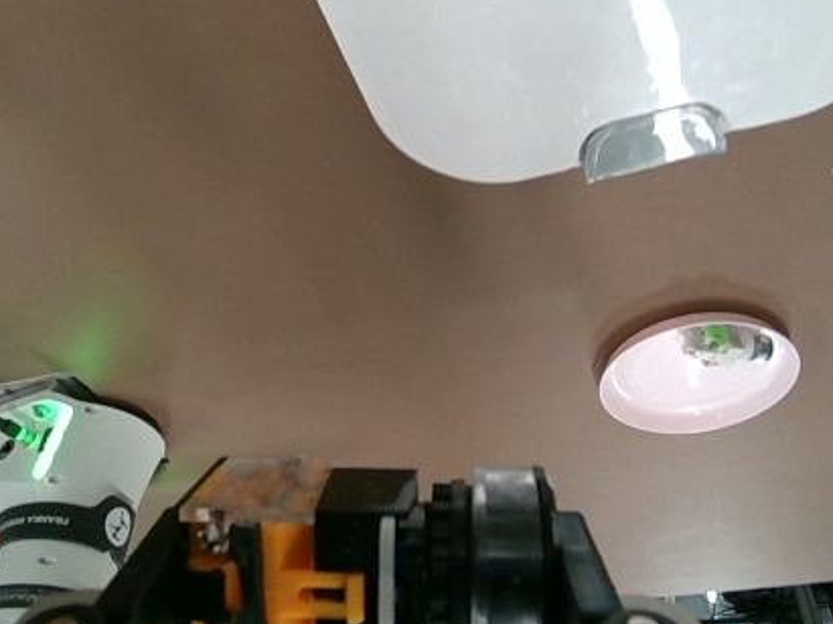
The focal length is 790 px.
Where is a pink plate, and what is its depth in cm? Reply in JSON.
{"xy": [696, 373], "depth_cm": 74.3}
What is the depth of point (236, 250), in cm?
63.9
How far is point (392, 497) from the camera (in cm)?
13.5
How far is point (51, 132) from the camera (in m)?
0.551
